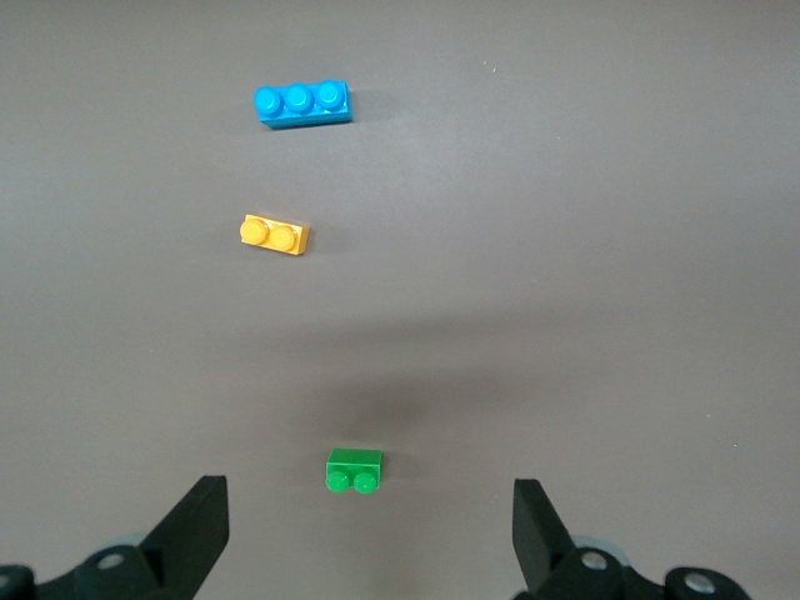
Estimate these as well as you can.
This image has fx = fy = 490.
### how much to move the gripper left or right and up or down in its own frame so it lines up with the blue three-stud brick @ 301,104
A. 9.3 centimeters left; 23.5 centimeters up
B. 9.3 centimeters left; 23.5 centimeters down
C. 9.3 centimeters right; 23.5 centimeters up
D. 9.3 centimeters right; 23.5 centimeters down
A

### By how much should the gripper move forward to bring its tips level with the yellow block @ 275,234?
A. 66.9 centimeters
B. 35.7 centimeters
B

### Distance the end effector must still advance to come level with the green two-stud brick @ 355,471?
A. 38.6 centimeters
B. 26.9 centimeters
A

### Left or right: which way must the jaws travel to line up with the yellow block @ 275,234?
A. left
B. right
A

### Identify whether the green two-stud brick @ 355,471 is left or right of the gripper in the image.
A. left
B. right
A

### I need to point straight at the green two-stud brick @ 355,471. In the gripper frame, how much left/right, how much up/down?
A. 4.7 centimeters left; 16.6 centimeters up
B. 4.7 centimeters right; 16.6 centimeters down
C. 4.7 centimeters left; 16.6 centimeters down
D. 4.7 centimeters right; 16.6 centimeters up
C

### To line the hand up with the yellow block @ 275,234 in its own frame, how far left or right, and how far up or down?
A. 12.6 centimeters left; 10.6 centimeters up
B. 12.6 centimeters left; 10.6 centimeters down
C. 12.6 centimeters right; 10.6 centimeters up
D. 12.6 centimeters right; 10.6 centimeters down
A

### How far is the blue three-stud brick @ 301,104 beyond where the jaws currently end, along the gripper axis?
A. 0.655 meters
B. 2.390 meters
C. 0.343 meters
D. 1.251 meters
C

